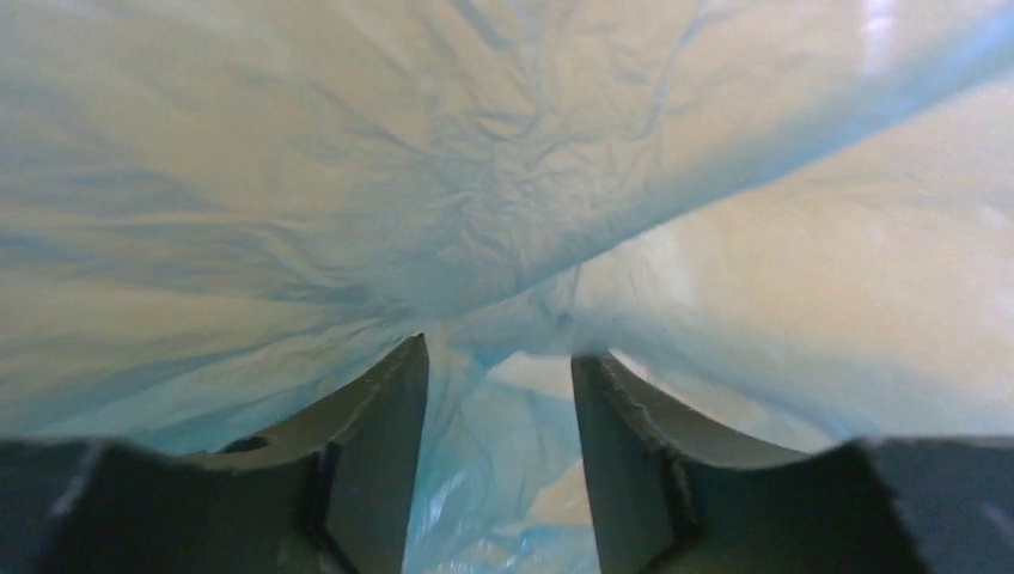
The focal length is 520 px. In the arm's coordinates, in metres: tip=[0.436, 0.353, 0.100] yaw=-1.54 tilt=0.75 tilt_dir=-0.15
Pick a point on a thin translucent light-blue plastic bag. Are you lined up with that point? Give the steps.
Thin translucent light-blue plastic bag: at (315, 178)
Spot straight below the gripper: (484, 322)
Error right in the picture ≈ -0.057 m
Error up in the picture ≈ 0.050 m
Picture right, in the arm's axes = (cos(yaw), sin(yaw)) = (cos(-1.54), sin(-1.54)) = (0.031, -1.000)
Picture up, in the arm's axes = (-sin(yaw), cos(yaw)) = (1.000, 0.031)
Move = error right × picture right + error up × picture up = -0.057 × (0.031, -1.000) + 0.050 × (1.000, 0.031) = (0.048, 0.059) m
New position = tip + move = (0.436, 0.353) + (0.048, 0.059) = (0.484, 0.412) m
Distance to move = √(0.048² + 0.059²) = 0.076 m
Lined up (within 0.02 m)? 0.076 ≥ 0.02, so no
